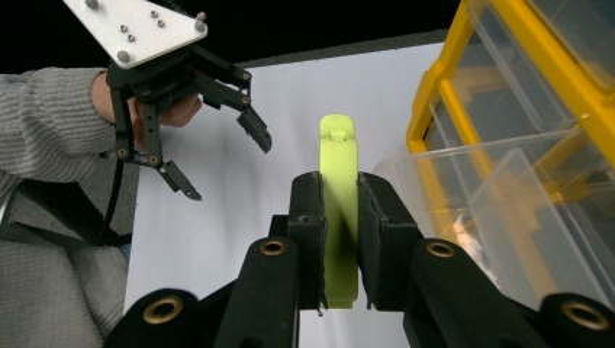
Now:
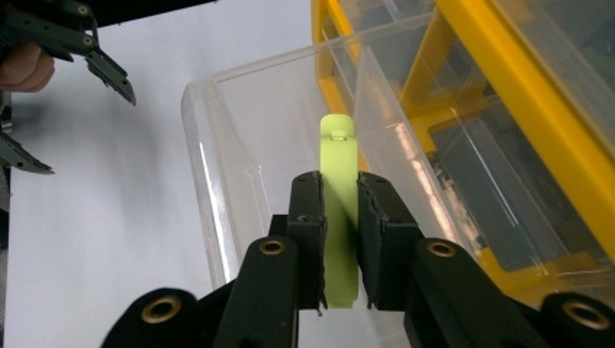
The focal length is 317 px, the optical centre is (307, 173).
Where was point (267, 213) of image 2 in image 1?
hidden
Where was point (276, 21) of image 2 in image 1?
[369, 82]
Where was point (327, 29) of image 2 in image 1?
[434, 103]
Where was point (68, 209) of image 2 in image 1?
[180, 225]
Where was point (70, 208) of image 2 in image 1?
[182, 224]
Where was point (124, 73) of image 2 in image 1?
[267, 124]
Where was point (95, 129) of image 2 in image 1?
[207, 158]
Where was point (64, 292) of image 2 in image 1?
hidden
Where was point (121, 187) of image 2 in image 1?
[226, 213]
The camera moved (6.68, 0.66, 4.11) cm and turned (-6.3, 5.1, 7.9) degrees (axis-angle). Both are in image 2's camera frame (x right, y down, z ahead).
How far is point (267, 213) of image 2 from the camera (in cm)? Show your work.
In image 1: hidden, so can't triangulate
Depth by eye ≈ 30.3 cm
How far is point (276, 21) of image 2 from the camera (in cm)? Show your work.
In image 1: (369, 82)
Lens distortion: small
With the camera's turn undone = (369, 82) rotated by (6.3, -5.1, -7.9) degrees = (326, 38)
Parallax in x = 326 - 276 = 50 px
Pixels from centre = 326 - 307 = 19 px
Depth = (focal length × move right - pixels from centre × move ahead) / parallax = (317 × 6.68 - 19 × 4.11) / 50 = (2117.56 - 78.09) / 50 = 2039.47 / 50 = 40.8 cm
